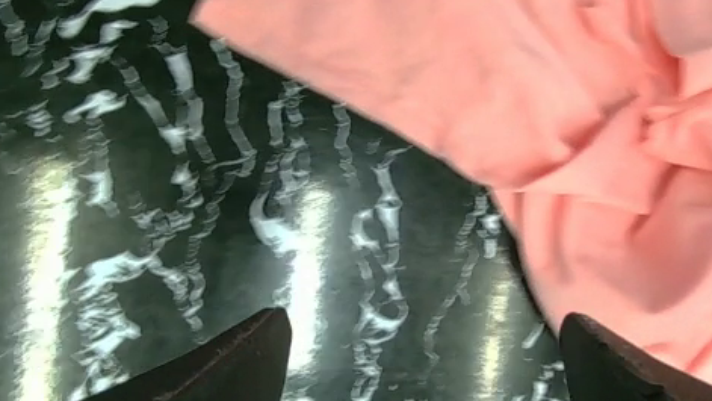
How far is the pink cloth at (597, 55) displaced sideways from the gripper fingers? -> 10.5cm to the right or so.
Along the approach direction, how far must the gripper still advance to reach the pink cloth? -> Approx. 25.4cm.
